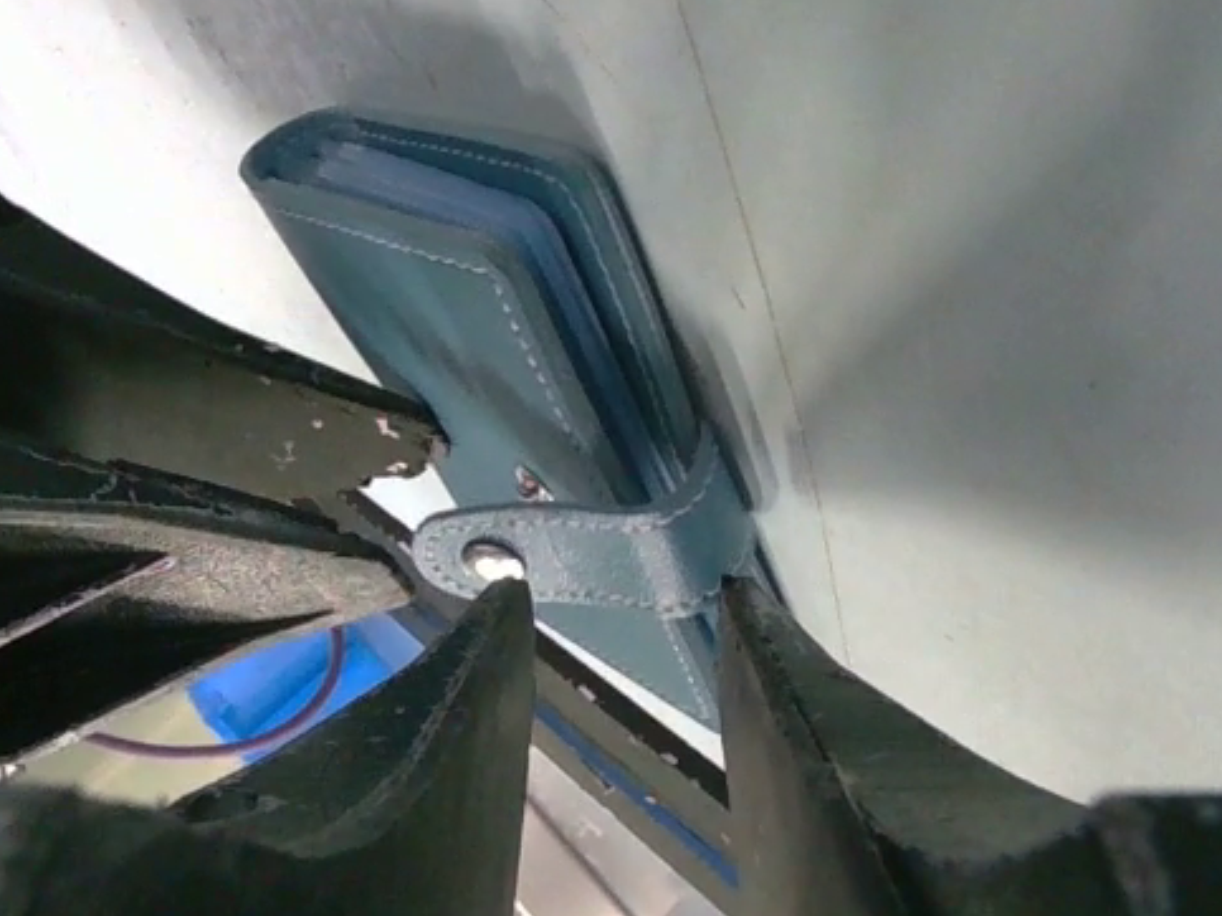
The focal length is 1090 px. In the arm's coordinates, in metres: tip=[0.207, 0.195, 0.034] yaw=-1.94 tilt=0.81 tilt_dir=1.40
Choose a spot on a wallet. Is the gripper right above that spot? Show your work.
Wallet: at (459, 239)
Spot straight below the gripper: (640, 576)
Offset right in the image ≈ -0.037 m
Offset up in the image ≈ 0.036 m
Image right, in the arm's axes = (cos(yaw), sin(yaw)) = (cos(-1.94), sin(-1.94)) = (-0.361, -0.933)
Image up, in the arm's axes = (-sin(yaw), cos(yaw)) = (0.933, -0.361)
Move = offset right × image right + offset up × image up = -0.037 × (-0.361, -0.933) + 0.036 × (0.933, -0.361) = (0.047, 0.022) m
Goal = tip + move = (0.207, 0.195) + (0.047, 0.022) = (0.254, 0.217) m
Length of the move = √(0.047² + 0.022²) = 0.052 m
Lined up (within 0.02 m)? 0.052 ≥ 0.02, so no
